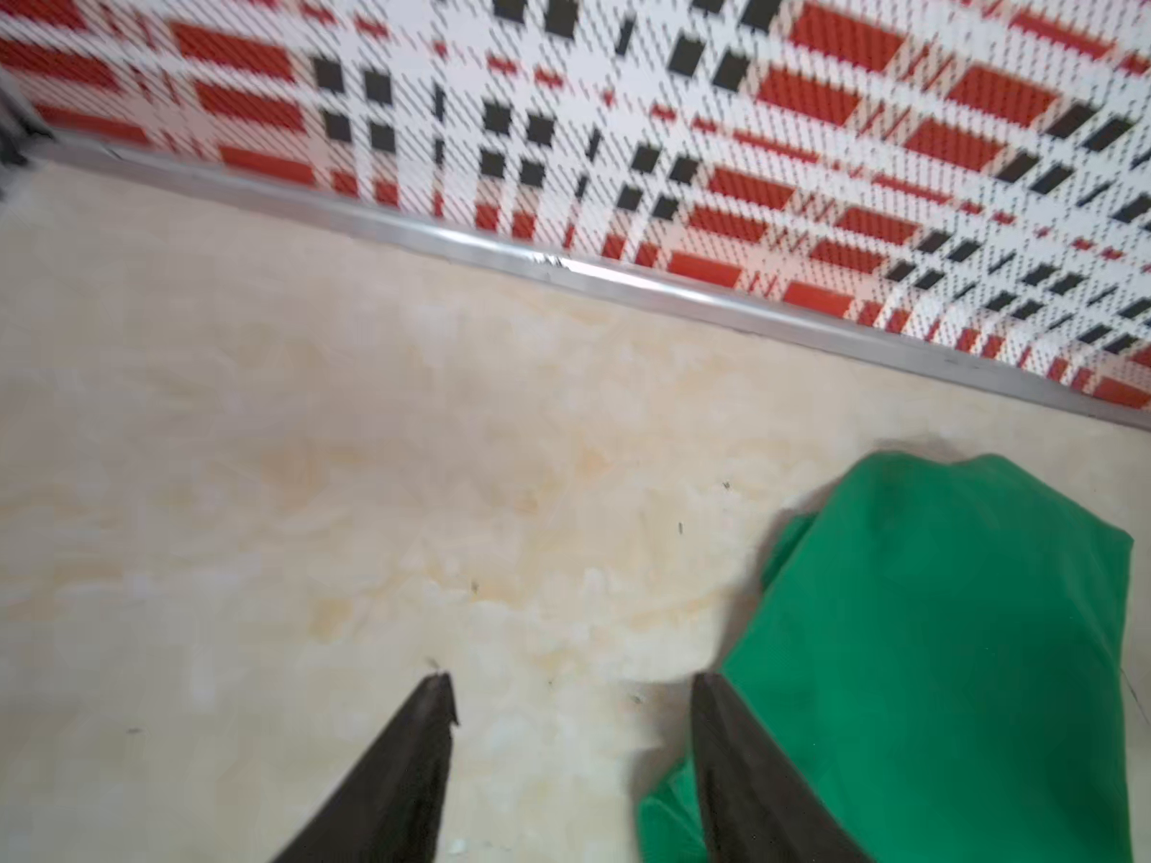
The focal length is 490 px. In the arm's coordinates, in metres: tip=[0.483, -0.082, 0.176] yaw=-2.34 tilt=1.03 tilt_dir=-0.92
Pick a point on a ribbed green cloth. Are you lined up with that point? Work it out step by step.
Ribbed green cloth: pixel (922, 663)
Going straight down, the gripper lands at: (480, 729)
Error right in the image ≈ 0.242 m
Error up in the image ≈ 0.027 m
Image right, in the arm's axes = (cos(yaw), sin(yaw)) = (cos(-2.34), sin(-2.34)) = (-0.696, -0.718)
Image up, in the arm's axes = (-sin(yaw), cos(yaw)) = (0.718, -0.696)
Move = error right × image right + error up × image up = 0.242 × (-0.696, -0.718) + 0.027 × (0.718, -0.696) = (-0.149, -0.193) m
Target = tip + move = (0.483, -0.082) + (-0.149, -0.193) = (0.334, -0.275) m
Distance to move = √((-0.149)² + (-0.193)²) = 0.244 m
Lined up (within 0.02 m)? 0.244 ≥ 0.02, so no
